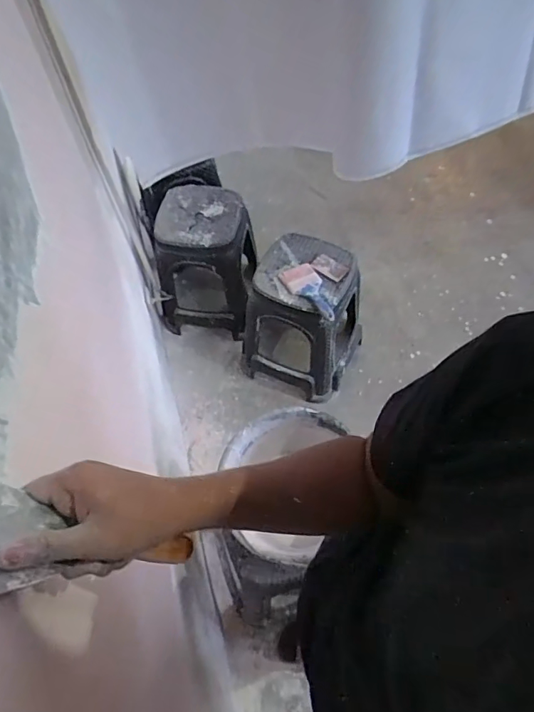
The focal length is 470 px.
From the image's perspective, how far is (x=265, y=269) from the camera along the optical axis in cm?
142.3

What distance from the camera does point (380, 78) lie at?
0.868 meters

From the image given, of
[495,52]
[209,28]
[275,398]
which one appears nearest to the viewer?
[209,28]

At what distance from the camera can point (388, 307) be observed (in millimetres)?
2035

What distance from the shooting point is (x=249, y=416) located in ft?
5.669

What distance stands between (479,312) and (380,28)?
1494 millimetres

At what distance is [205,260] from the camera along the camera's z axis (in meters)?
1.620

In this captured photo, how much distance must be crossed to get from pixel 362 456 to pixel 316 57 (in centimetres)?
70.5

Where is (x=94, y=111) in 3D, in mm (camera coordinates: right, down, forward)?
(-429, -608, 1171)

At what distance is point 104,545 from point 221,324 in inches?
58.58

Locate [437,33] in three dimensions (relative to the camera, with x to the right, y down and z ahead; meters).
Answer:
(0.306, -0.579, 0.845)

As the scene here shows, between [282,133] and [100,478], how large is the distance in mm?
968

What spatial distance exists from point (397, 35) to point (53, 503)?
33.32 inches

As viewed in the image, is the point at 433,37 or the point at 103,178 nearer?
the point at 433,37

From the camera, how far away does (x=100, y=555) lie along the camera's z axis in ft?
1.074

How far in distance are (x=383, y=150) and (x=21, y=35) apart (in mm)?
761

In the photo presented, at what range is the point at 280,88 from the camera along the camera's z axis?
93.0 cm

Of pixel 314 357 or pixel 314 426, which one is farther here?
pixel 314 357

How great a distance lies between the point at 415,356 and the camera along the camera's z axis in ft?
5.953

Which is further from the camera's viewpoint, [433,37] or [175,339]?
[175,339]

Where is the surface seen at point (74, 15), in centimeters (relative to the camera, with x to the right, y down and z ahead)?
(-37.2, -65.7, 90.8)

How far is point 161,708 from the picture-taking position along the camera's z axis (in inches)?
31.20

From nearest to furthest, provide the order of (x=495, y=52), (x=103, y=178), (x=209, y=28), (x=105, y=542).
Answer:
(x=105, y=542), (x=209, y=28), (x=495, y=52), (x=103, y=178)
